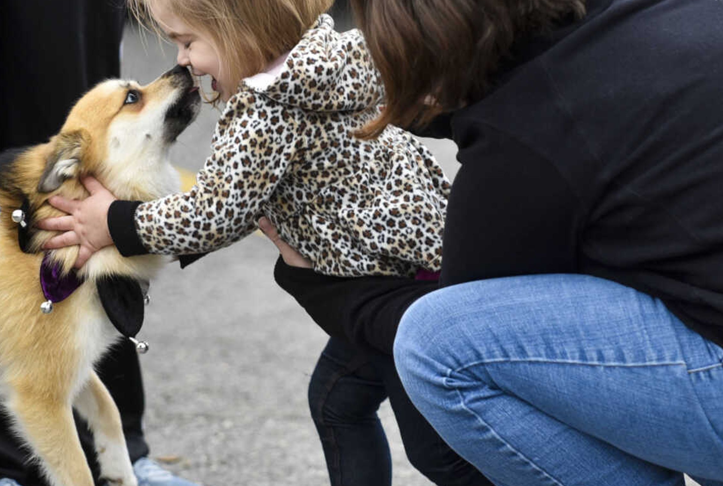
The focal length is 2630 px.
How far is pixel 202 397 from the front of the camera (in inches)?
330

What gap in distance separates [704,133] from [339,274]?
1.42 m

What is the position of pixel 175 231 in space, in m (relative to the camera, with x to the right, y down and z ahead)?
(-0.37, -0.02, 5.24)

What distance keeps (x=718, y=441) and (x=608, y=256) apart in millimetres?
357

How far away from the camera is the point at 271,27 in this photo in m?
5.37

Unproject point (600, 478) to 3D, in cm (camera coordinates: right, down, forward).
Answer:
(42, 41, 459)

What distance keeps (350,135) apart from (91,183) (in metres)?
0.87

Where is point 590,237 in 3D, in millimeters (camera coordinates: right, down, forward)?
(383, -9, 4408)

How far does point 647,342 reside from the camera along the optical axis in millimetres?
4382

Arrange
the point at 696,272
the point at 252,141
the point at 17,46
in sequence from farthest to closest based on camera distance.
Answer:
the point at 17,46
the point at 252,141
the point at 696,272

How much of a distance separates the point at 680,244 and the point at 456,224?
17.2 inches

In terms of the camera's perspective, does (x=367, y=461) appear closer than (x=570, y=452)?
No

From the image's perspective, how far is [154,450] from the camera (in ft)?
24.7

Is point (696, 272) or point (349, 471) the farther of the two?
point (349, 471)

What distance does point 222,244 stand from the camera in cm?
543

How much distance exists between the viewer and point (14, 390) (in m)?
5.83

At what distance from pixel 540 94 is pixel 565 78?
0.05m

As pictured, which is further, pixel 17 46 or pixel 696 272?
pixel 17 46

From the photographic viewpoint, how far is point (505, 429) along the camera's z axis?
460 centimetres

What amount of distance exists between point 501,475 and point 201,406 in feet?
11.7

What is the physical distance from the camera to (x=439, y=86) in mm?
4420

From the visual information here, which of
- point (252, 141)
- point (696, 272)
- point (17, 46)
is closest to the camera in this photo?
point (696, 272)

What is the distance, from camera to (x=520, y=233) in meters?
4.35
